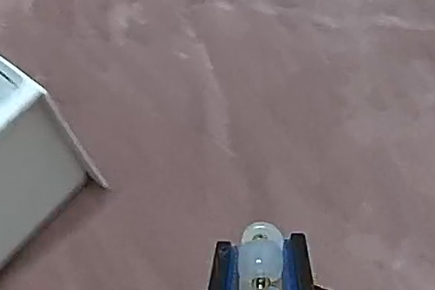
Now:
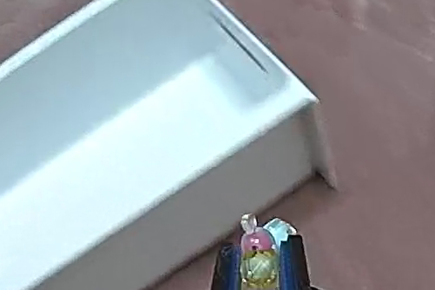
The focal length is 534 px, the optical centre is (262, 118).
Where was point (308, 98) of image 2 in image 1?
[38, 95]
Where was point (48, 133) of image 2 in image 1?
out of view
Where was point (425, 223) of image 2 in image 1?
[193, 200]
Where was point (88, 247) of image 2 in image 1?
out of view
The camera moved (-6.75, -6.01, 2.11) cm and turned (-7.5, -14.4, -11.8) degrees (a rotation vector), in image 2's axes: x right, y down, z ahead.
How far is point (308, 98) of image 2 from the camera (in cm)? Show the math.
In image 1: (38, 95)
Lens distortion: too large to triangulate
Estimated depth ≈ 28.1 cm
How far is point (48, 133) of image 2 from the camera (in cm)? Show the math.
In image 1: out of view, so can't triangulate
Estimated depth ≈ 41.2 cm
